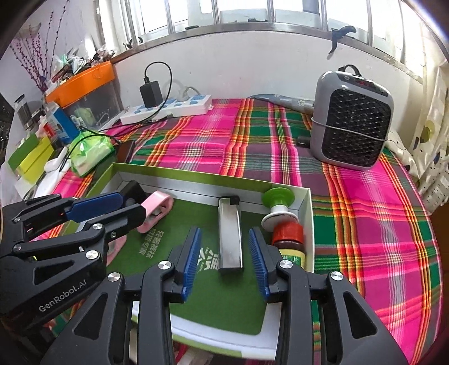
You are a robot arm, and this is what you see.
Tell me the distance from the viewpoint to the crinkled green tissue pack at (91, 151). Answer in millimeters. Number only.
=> 240
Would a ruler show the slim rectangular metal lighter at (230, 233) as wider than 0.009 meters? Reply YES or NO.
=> YES
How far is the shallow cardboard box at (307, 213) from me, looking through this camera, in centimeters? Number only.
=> 13.7
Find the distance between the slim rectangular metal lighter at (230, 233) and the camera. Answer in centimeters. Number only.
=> 14.9
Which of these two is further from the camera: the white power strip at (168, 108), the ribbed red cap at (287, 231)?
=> white power strip
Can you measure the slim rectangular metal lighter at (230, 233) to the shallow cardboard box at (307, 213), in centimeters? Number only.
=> 7.0
